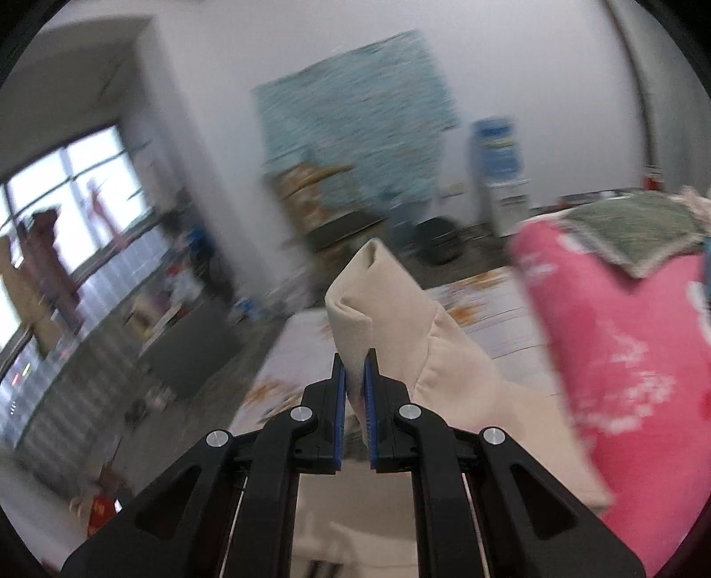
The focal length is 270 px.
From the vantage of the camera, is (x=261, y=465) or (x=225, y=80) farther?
(x=225, y=80)

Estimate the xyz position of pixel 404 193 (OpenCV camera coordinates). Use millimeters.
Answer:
(360, -699, 1780)

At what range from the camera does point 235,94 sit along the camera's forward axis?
146.8cm

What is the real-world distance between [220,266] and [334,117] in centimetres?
140.0

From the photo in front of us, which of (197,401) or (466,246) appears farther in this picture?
(466,246)

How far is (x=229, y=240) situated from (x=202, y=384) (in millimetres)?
955

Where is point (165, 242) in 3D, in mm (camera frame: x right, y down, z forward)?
(-1929, -542, 2324)

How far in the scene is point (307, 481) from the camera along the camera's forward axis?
0.323m

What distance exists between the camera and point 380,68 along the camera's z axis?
4.288ft

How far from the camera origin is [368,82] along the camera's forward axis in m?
1.381

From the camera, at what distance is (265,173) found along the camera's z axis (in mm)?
1792

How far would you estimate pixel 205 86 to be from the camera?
1.228 metres

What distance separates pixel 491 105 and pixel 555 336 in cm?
163.6

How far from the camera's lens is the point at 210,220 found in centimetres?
163.0

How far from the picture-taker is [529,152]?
134.2cm

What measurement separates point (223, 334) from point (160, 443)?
80.3 cm

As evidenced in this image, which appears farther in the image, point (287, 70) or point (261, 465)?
point (287, 70)
